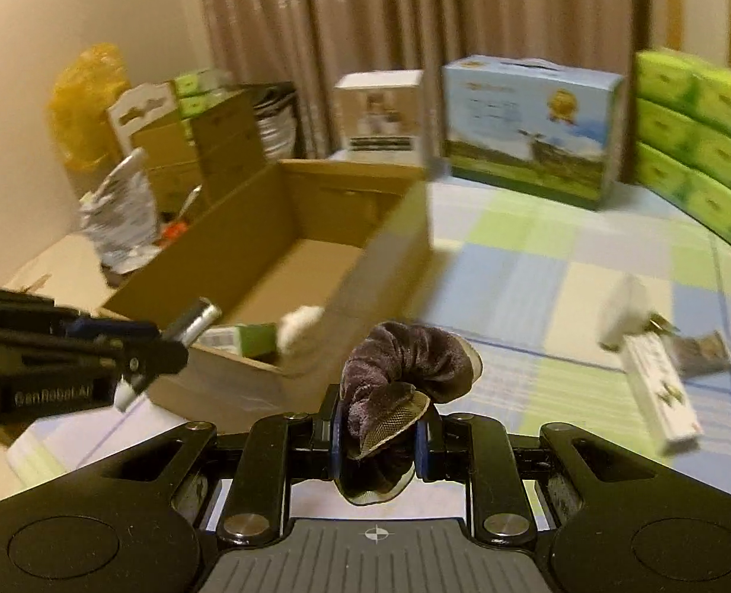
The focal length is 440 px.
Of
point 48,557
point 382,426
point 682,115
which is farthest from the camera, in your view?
point 682,115

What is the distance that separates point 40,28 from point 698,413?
6.762 ft

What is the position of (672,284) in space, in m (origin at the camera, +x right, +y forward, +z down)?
(0.390, 0.470, -0.015)

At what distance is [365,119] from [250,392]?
21.03 inches

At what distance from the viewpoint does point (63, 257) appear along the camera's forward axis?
1379 millimetres

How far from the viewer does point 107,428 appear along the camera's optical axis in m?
0.407

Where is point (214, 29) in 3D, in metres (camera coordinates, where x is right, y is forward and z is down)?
(-0.702, 1.697, -1.228)

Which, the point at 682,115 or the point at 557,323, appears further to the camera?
the point at 682,115

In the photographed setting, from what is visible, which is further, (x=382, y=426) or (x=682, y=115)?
(x=682, y=115)

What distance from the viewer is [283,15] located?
151.4cm

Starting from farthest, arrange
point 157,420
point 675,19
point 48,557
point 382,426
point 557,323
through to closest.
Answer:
point 675,19 > point 557,323 > point 157,420 > point 382,426 > point 48,557

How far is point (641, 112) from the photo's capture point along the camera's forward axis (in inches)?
23.72

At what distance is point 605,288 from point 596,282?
0.014 metres

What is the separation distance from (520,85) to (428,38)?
97.8 centimetres

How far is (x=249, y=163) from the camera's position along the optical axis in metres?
1.492

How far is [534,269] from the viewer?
53.2 cm

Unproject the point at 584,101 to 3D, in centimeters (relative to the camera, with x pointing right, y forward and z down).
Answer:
(31.0, 53.1, -27.6)

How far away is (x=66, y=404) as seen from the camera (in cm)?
12.8

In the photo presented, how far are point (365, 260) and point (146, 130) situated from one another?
3.868ft

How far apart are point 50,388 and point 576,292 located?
0.513 metres

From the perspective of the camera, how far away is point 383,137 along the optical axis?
706 mm

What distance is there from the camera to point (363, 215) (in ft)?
1.908
